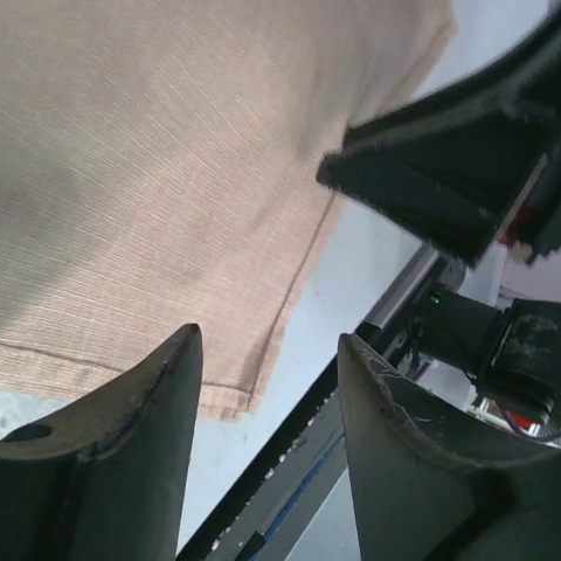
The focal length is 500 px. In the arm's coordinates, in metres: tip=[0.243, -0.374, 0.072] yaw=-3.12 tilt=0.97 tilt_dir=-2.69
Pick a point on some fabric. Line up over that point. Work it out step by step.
Fabric: pixel (54, 199)
Going straight down, the gripper lands at: (136, 280)
Offset right in the picture ≈ -0.024 m
Offset up in the picture ≈ 0.039 m
Picture right, in the arm's axes = (cos(yaw), sin(yaw)) = (cos(-3.12), sin(-3.12)) = (-1.000, -0.022)
Picture up, in the arm's axes = (-sin(yaw), cos(yaw)) = (0.022, -1.000)
Move = offset right * picture right + offset up * picture up = -0.024 * (-1.000, -0.022) + 0.039 * (0.022, -1.000) = (0.025, -0.038) m
Target = tip + move = (0.243, -0.374) + (0.025, -0.038) = (0.268, -0.412) m
Distance to move = sqrt(0.025^2 + (-0.038)^2) = 0.045 m
Already lined up (within 0.02 m)? 0.045 >= 0.02, so no
